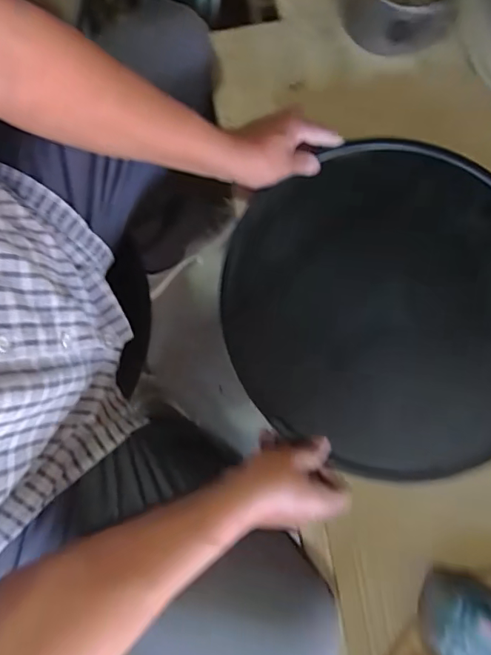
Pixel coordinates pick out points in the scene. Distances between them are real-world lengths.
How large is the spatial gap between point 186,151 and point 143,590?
37.7 centimetres

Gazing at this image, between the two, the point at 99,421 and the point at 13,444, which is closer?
the point at 13,444

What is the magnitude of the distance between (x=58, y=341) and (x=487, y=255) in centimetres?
46.8

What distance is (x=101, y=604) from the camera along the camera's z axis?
1.153 feet

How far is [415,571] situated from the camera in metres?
0.552

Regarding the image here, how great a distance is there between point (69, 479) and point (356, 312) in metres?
0.346

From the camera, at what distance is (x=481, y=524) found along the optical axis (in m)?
0.563

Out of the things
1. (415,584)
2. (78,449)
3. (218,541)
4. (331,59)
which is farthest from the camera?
(331,59)

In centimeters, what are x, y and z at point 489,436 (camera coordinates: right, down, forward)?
(26.5, 11.5, 55.5)

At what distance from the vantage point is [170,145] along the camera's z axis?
1.459ft

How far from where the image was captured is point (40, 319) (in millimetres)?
371

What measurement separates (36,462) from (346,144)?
482mm

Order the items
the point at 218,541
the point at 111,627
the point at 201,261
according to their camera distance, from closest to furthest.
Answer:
the point at 111,627 → the point at 218,541 → the point at 201,261

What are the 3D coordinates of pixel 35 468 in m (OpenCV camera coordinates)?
(-0.189, 0.123, 0.432)

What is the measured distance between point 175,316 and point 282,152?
20.52 inches

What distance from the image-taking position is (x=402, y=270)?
1.772 feet

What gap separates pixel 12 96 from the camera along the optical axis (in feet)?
1.210

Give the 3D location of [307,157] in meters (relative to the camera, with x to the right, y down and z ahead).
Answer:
(0.072, -0.205, 0.557)

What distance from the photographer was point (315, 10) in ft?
2.110

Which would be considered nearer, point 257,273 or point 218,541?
point 218,541

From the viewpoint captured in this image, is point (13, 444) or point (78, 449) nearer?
point (13, 444)

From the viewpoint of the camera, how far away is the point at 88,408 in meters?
0.467

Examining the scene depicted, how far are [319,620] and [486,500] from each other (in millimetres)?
237
